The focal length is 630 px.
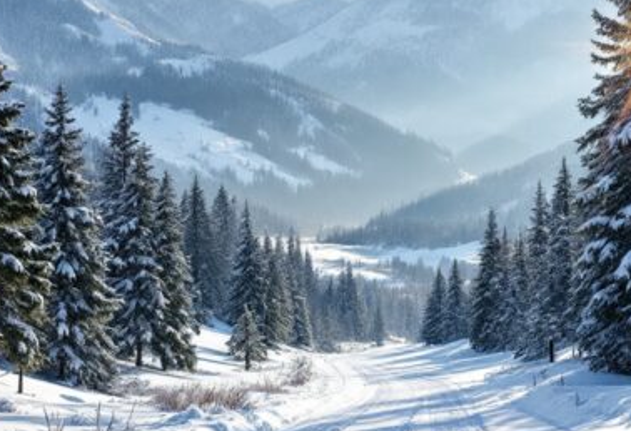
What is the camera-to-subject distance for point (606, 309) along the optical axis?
2028 centimetres

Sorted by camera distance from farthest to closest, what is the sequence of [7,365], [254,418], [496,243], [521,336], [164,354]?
[496,243] → [521,336] → [164,354] → [7,365] → [254,418]

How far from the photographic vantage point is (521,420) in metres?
12.9

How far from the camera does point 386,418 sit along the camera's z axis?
1471 centimetres

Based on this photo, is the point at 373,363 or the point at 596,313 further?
the point at 373,363

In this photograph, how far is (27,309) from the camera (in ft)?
66.8

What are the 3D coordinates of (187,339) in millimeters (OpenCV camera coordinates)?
(-7352, 7320, 36388)

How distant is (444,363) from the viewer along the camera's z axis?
51.4 metres

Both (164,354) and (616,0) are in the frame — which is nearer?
(616,0)

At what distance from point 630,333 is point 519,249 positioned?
3765 cm

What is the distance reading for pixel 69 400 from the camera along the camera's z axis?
65.2 feet

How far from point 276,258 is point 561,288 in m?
38.5

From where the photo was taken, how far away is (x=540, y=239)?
49.8 meters

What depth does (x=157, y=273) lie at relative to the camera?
36004 mm

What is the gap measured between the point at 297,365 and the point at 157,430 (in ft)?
75.6

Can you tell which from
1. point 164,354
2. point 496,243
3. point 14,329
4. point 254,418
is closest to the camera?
point 254,418

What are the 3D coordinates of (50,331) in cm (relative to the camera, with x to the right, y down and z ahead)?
(-1056, 475, 2552)

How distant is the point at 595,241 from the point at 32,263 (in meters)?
18.6

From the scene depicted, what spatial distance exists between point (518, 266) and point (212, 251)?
34603 mm

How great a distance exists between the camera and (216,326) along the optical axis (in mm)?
69975

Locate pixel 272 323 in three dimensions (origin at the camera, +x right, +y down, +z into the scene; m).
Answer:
(-3.99, 10.44, 59.59)

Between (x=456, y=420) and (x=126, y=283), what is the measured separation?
2432 cm

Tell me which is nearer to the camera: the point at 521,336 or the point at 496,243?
the point at 521,336
